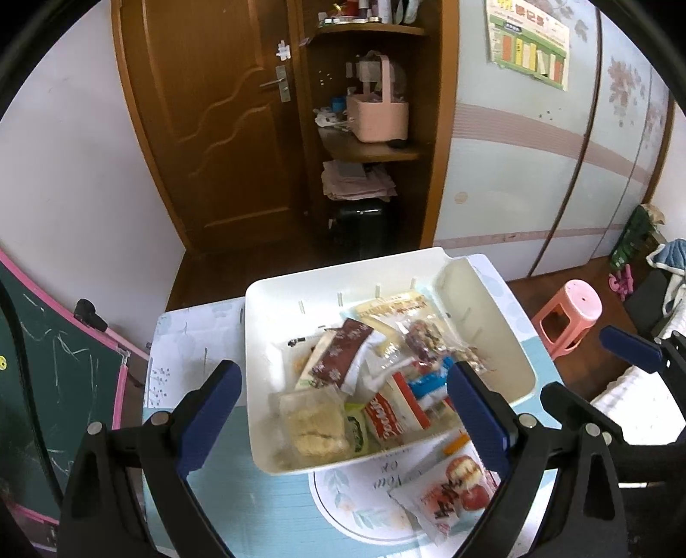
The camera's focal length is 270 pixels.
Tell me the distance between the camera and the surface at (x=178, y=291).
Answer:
I'd estimate 1.278 m.
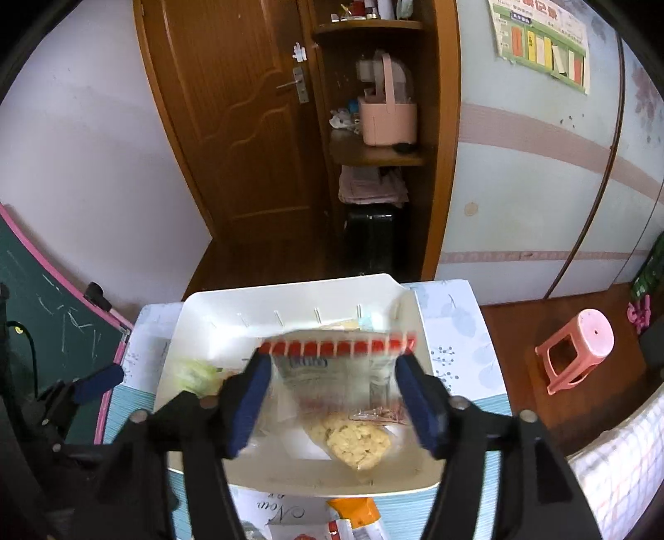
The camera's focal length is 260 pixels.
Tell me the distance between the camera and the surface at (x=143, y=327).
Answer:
I'd estimate 0.409 m.
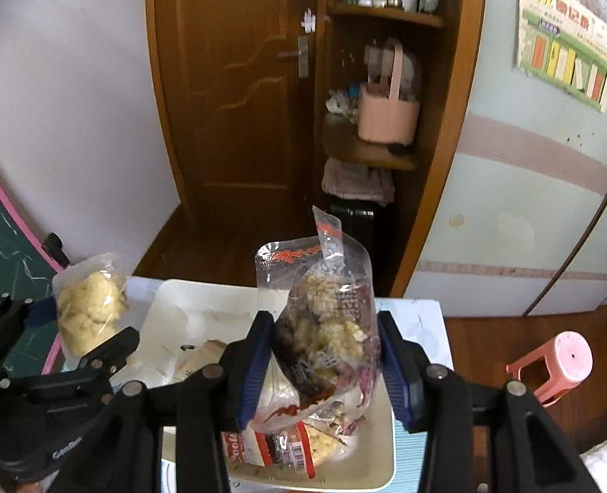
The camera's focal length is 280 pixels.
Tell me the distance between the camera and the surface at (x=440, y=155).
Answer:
I'd estimate 0.603 m.
